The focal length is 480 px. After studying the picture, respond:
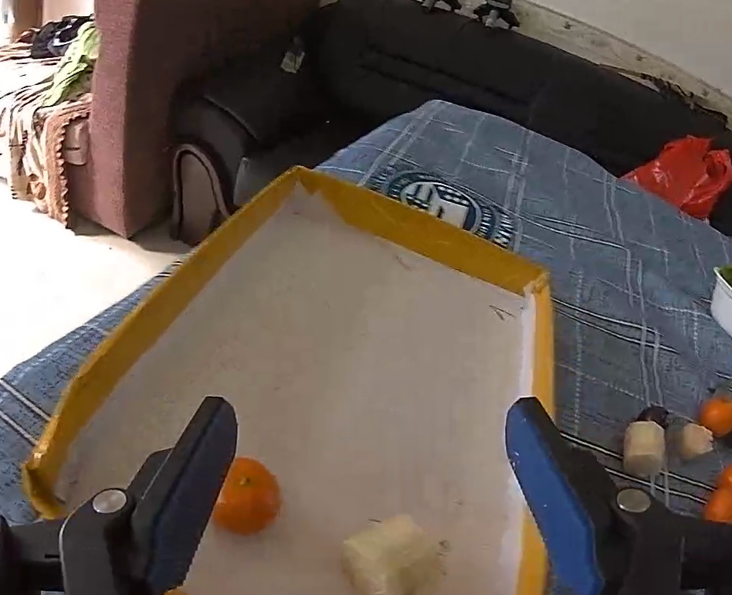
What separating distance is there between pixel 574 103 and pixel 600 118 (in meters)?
0.101

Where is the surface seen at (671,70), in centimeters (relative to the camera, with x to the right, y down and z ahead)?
(114.9, -84.0, 136.4)

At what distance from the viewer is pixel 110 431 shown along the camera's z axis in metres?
0.214

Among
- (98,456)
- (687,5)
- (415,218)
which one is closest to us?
(98,456)

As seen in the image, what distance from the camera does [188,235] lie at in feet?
4.989

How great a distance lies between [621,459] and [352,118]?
149.1 cm

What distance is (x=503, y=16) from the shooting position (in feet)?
4.715

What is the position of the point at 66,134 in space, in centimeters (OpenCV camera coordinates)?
(-97.5, -51.4, 124.9)

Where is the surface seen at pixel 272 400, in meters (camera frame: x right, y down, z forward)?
(-0.053, 0.059, 0.264)

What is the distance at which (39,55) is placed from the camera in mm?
1663

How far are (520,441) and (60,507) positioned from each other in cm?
19.4

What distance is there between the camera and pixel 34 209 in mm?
1477

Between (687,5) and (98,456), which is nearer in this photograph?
(98,456)

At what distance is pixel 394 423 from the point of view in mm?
276

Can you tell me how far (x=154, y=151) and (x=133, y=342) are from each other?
131.1cm

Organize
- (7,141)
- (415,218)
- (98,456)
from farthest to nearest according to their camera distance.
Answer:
(7,141) > (415,218) > (98,456)

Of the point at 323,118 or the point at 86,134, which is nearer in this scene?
the point at 86,134

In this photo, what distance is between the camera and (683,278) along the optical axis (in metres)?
0.520

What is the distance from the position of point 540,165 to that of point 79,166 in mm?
1415

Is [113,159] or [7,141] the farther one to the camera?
[7,141]

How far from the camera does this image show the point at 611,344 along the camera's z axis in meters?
0.388

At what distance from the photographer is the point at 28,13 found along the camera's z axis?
2.069 m

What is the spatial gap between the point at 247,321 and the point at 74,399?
0.433 feet
